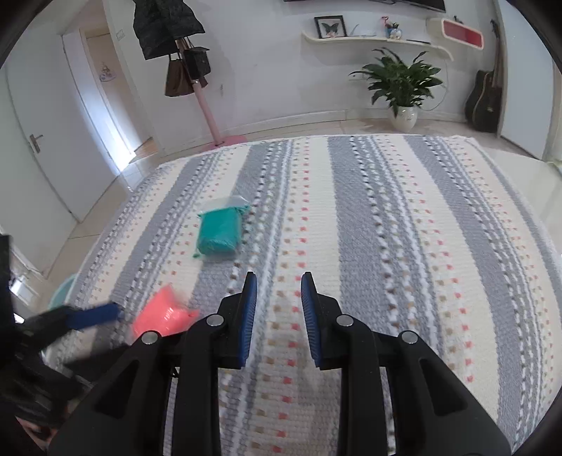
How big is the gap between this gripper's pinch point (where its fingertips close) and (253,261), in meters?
0.06

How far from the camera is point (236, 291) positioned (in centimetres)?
16.7

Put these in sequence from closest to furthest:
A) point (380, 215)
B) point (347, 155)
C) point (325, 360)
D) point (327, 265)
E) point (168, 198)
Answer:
point (325, 360) < point (327, 265) < point (380, 215) < point (347, 155) < point (168, 198)

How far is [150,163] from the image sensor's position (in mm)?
1696

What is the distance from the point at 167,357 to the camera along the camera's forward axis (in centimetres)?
6.2

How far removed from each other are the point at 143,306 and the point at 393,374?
0.21 metres

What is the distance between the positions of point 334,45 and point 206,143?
3.917 feet

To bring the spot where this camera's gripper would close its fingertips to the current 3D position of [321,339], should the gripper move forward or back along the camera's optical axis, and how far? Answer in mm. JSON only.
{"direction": "back", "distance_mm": 57}

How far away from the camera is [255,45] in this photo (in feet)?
3.28

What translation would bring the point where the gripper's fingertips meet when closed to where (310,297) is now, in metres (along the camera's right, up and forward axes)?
(0.014, 0.003, -0.029)

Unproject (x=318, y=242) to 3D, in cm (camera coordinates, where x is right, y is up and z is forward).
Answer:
(3.2, -1.2, 18.2)

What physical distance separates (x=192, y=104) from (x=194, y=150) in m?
0.38

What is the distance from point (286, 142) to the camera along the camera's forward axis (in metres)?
0.32

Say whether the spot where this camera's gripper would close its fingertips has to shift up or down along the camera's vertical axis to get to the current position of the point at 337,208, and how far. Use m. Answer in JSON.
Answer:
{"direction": "up", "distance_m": 0.055}

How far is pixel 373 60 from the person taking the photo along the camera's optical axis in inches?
38.32

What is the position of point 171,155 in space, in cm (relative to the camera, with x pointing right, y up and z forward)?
(-93.4, 62.4, 162.9)

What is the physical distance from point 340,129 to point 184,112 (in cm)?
115.8

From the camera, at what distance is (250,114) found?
138.2 cm

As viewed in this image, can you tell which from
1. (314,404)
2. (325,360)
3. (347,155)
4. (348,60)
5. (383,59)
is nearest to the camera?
(325,360)

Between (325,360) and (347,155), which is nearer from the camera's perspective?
(325,360)

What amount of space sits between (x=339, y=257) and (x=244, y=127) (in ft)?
4.99

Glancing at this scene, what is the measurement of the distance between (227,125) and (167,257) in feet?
4.91

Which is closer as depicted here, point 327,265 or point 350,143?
point 327,265

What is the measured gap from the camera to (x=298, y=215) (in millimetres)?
209

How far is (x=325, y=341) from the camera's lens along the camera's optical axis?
0.07m

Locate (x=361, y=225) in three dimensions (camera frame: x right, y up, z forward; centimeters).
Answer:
(7.2, 0.3, 18.4)

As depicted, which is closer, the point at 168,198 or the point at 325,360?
the point at 325,360
